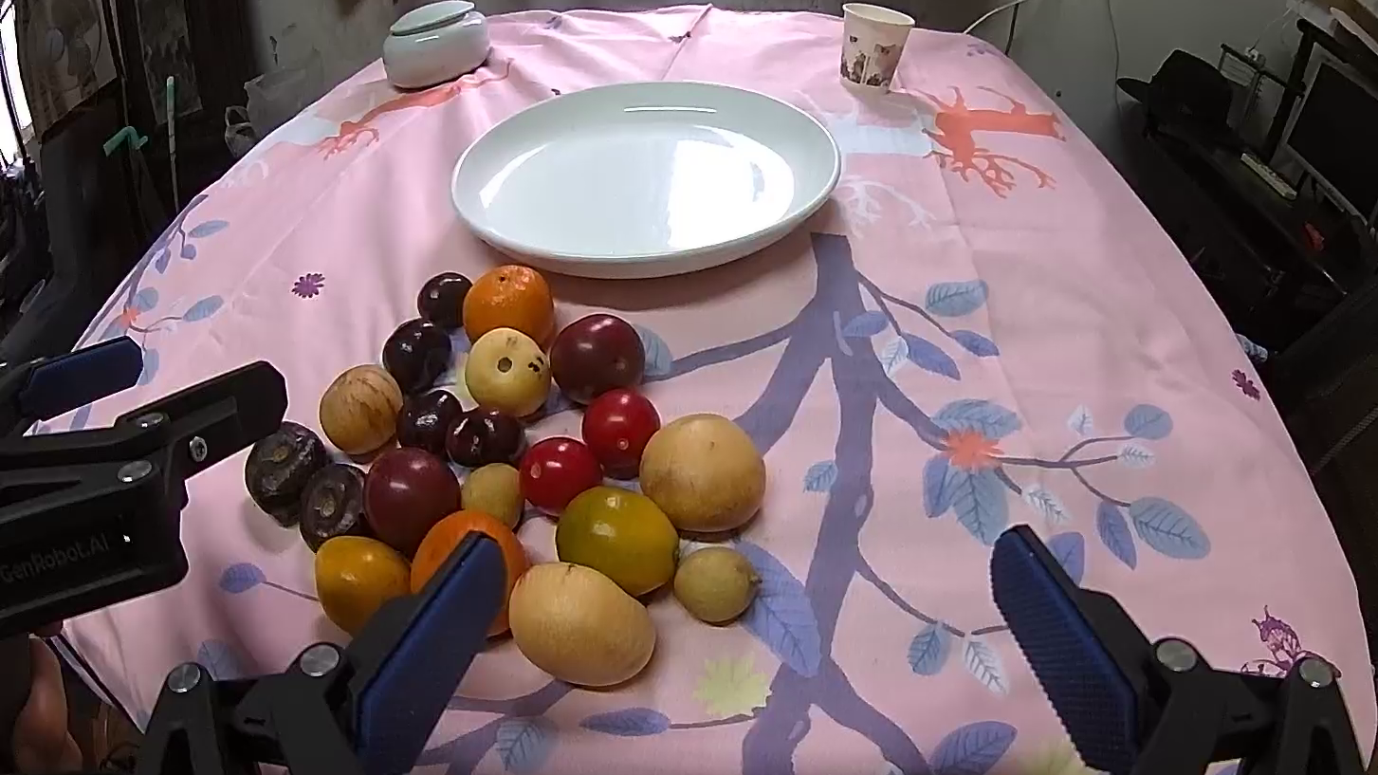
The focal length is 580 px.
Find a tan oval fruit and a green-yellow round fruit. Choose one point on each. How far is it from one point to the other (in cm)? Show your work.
Tan oval fruit: pixel (581, 628), depth ≈ 15.1 cm
Green-yellow round fruit: pixel (617, 541), depth ≈ 18.0 cm
Offset across the image ≈ 1.9 cm
Depth offset = 18.0 - 15.1 = 2.9 cm
Total distance = √(offset across the image² + depth offset²) = √(1.9² + 2.9²) = 3.5 cm
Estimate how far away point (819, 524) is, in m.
0.219
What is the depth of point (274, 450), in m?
0.198
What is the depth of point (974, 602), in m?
0.192
